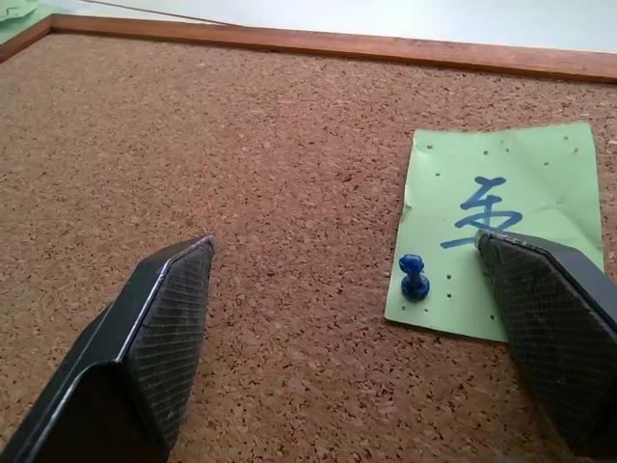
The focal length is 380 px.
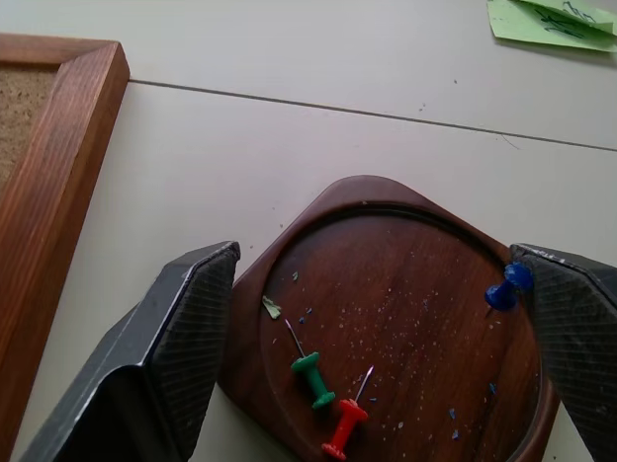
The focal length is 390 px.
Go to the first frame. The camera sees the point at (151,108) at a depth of 0.175 metres.
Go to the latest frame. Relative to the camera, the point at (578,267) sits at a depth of 0.074 metres.
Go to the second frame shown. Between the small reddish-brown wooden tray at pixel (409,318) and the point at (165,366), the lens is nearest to the point at (165,366).
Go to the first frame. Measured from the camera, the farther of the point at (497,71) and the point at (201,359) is the point at (497,71).
